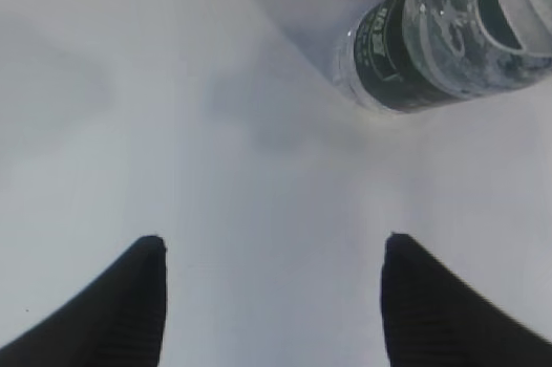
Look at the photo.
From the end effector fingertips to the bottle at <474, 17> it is 110 millimetres.
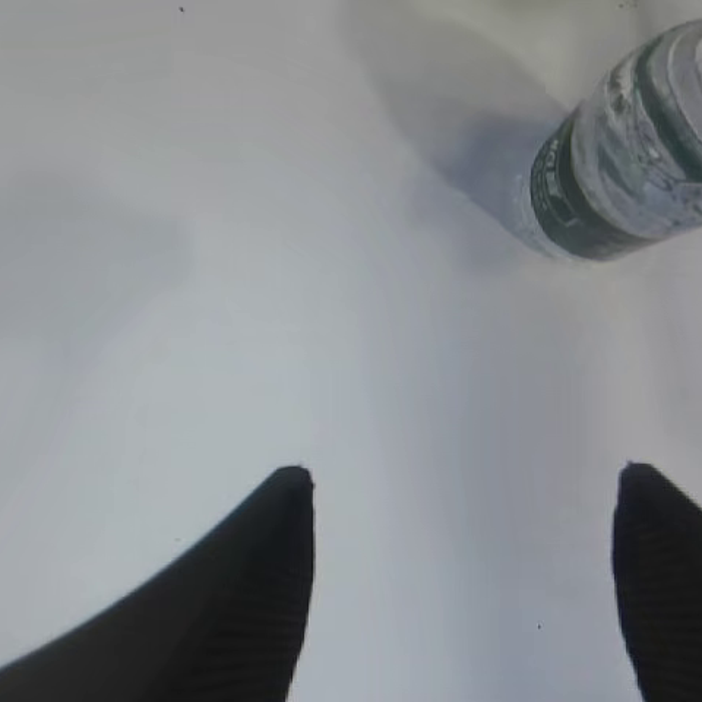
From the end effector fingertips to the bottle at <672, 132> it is 124 millimetres.
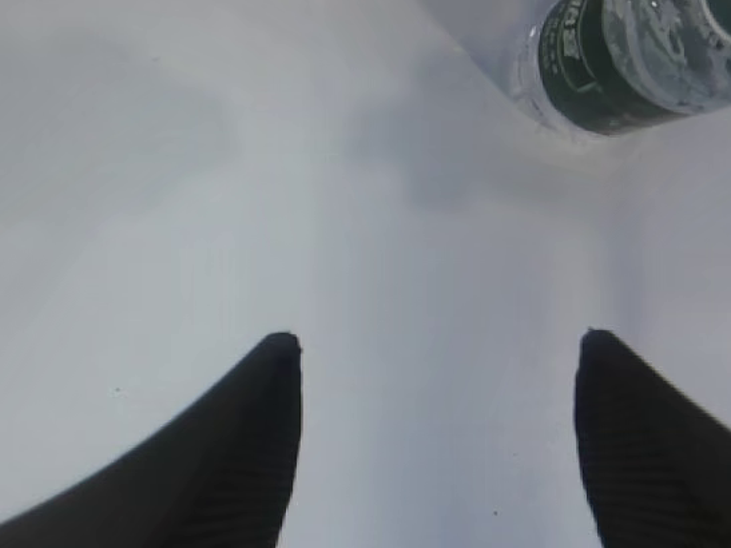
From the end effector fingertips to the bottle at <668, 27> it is 115 millimetres.
